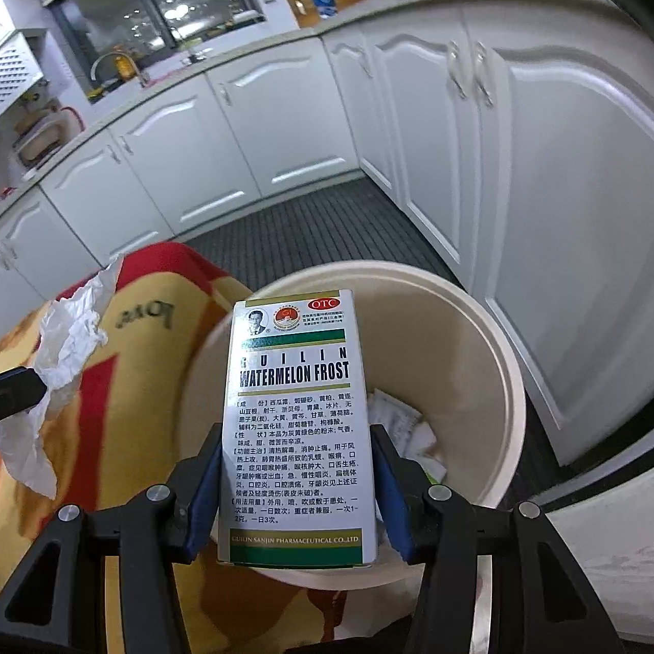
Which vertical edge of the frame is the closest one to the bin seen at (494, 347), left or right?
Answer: right
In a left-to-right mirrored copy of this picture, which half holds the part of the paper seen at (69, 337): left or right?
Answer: right
